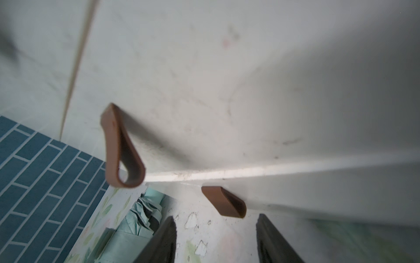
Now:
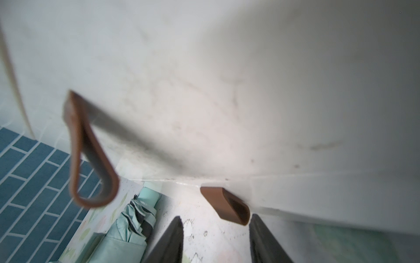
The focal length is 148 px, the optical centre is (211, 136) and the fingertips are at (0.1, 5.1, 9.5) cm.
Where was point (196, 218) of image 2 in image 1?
[200, 210]
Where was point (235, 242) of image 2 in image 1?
[236, 226]
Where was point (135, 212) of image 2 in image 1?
[143, 208]
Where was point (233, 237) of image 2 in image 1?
[234, 222]
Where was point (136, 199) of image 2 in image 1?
[143, 196]
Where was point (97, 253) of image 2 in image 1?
[110, 246]
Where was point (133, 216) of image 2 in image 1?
[142, 212]
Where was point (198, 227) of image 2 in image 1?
[202, 218]
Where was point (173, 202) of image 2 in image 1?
[177, 199]
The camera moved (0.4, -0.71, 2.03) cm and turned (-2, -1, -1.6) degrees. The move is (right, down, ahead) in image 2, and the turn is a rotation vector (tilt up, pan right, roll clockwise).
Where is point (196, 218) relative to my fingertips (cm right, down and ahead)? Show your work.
Match in image 1: (200, 210)
Lens distortion: small
Corrected for the turn = (200, 210) rotated by (2, 1, 1.6) degrees = (201, 203)
Parallax in y = 203 - 218 = -15 px
Pixels from centre = 203 - 136 = 67 px
Depth = (focal length * move down - pixels from centre * move ahead) / parallax = (148 * (-0.71) - 67 * 2.03) / (-15) = (-105.08 - 136.01) / (-15) = -241.09 / (-15) = 16.1 cm
Right of the camera ~ -1.6 cm
Down from the camera ~ 8.3 cm
From the fingertips = (right, down, depth) - fingertips = (-1.6, 8.3, 16.1) - (0.1, 5.1, 9.5) = (-1.7, 3.2, 6.6) cm
Would closing now pinch that exact spot? no
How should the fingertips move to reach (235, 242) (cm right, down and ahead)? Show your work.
Match in image 1: (236, 226)
Lens distortion: small
Corrected for the turn = (236, 226) rotated by (2, 1, 1.6) degrees = (236, 220)
Parallax in y = 220 - 242 = -22 px
Pixels from centre = 220 - 136 = 84 px
Depth = (focal length * move down - pixels from centre * move ahead) / parallax = (148 * (-0.71) - 84 * 2.03) / (-22) = (-105.08 - 170.52) / (-22) = -275.6 / (-22) = 12.5 cm
Right of the camera ~ 2.0 cm
Down from the camera ~ 8.4 cm
From the fingertips = (right, down, depth) - fingertips = (2.0, 8.4, 12.5) - (0.1, 5.1, 9.5) = (1.9, 3.3, 3.0) cm
Would closing now pinch that exact spot? no
